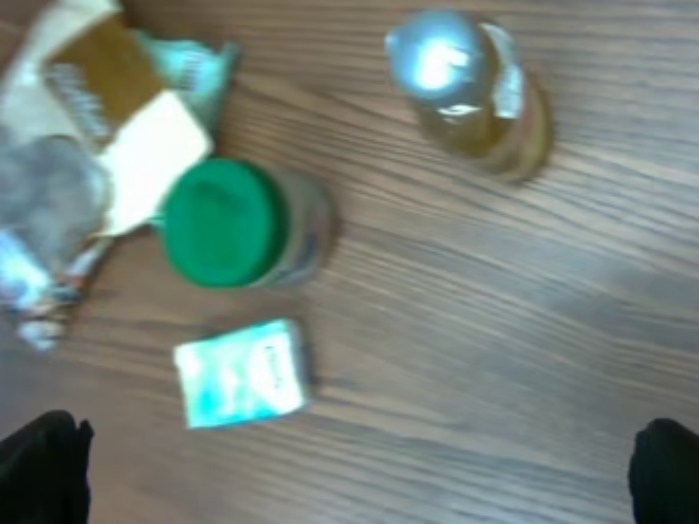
- To get the green-lidded jar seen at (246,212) sliding away from the bottle seen at (476,98), which side of it do I hit, right or left, camera view?
- Right
- Would the bottle seen at (476,98) have a bigger row number than the green-lidded jar in an image array where row 0 is the top?
- No
- If the arm slides the bottle seen at (476,98) to the right in the image, does that move it toward or away from the green-lidded jar?
- Away from
- After mirroring the image left-to-right, which would appear higher, the bottle seen at (476,98) or the green-lidded jar?
- The bottle
